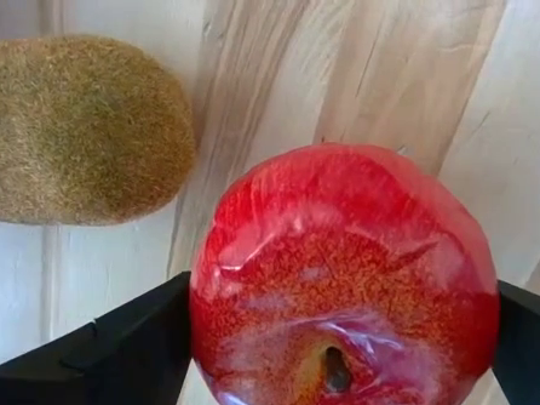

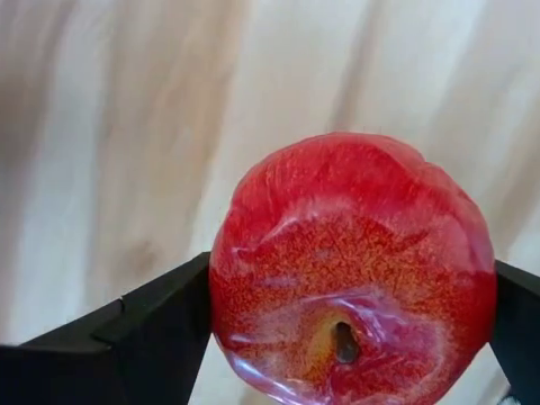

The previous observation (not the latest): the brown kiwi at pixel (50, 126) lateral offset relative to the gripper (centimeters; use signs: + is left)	6.9
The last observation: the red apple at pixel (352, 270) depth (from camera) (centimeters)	7.8
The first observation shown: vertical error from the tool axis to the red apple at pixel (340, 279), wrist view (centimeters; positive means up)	1.8
